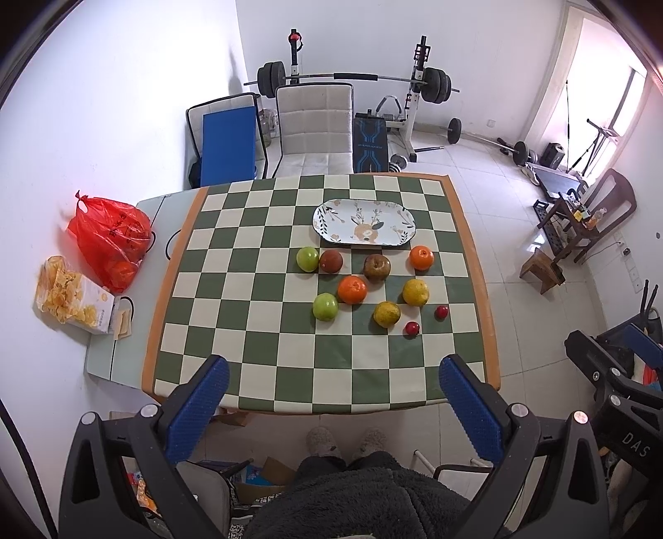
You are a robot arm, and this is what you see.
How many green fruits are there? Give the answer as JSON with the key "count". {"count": 2}
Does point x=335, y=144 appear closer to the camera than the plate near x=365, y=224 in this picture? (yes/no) No.
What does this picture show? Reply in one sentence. Two robot arms reach toward a checkered table holding fruit and a patterned tray, with a person standing at the near edge and exercise equipment in the background.
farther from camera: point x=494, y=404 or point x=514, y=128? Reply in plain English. Point x=514, y=128 is the more distant one.
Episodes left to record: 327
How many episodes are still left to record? 327 episodes
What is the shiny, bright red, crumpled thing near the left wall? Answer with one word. Bag
